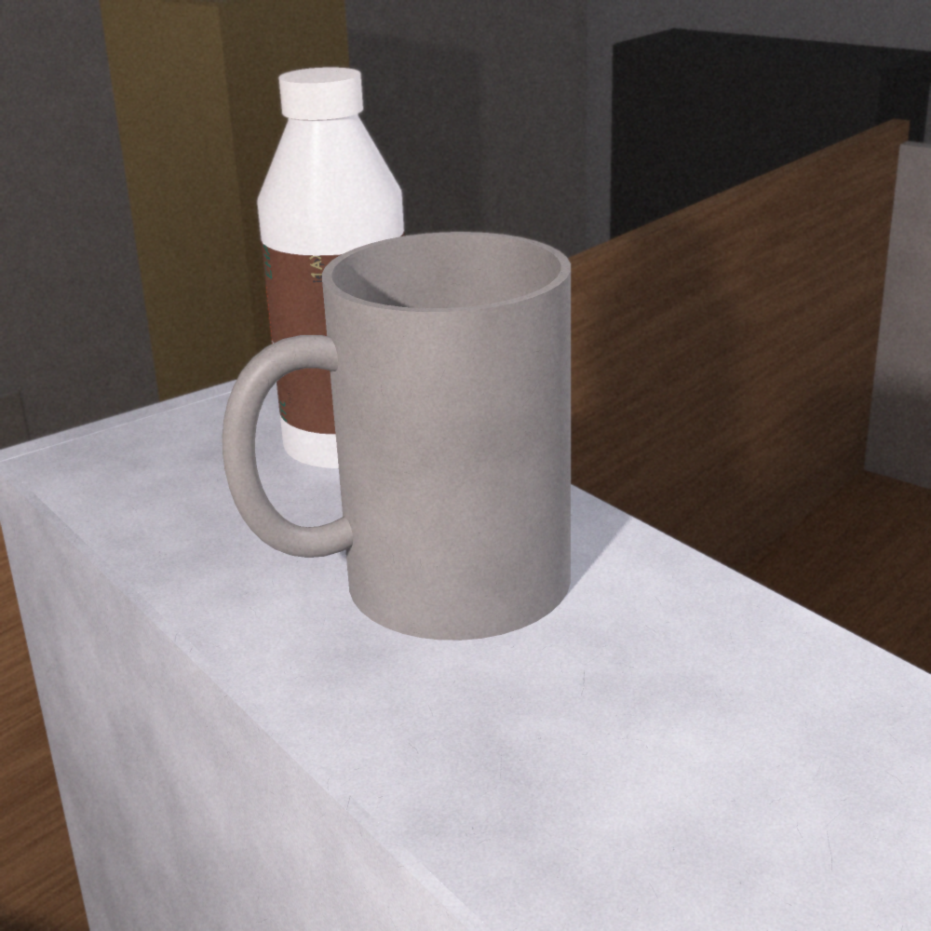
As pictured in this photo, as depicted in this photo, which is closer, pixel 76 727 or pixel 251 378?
pixel 251 378

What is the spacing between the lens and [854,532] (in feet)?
5.34

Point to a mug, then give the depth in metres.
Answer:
[434,431], 0.390 metres

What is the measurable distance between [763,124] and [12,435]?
1.94m

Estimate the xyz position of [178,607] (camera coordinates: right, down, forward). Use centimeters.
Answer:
(-9.6, 4.7, 44.6)

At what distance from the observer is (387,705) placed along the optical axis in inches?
15.51

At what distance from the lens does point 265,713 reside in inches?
15.44

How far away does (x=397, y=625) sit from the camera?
427 mm

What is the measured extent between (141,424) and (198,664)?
7.47 inches

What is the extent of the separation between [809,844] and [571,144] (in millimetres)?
4580

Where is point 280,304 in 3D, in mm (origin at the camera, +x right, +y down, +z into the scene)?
(-71, -61, 512)

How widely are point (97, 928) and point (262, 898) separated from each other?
0.26 m

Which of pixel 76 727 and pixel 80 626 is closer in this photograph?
pixel 80 626

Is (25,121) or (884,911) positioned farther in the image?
(25,121)

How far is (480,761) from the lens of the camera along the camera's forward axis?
1.213ft

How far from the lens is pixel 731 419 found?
1442 millimetres

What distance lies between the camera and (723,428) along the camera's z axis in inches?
56.49

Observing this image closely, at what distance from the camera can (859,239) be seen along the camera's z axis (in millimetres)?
1566
